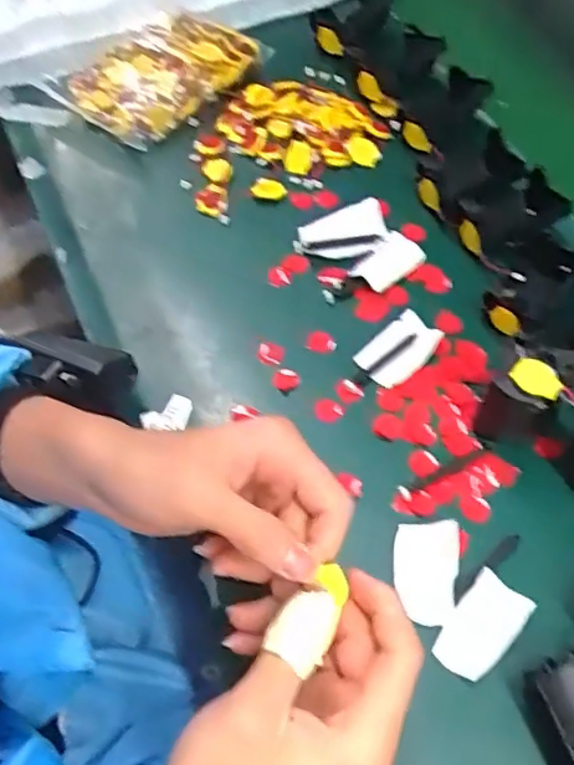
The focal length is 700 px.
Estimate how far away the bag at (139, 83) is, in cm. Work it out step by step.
Endpoints: (43, 90), (260, 46)
Real span: about 18.3 cm
Apparent span = sqrt((260 - 43)^2 + (90 - 46)^2) = 221 px
Distance from the camera = focal length * real span / apparent span = 700 * 18.3 / 221 = 58.0 cm
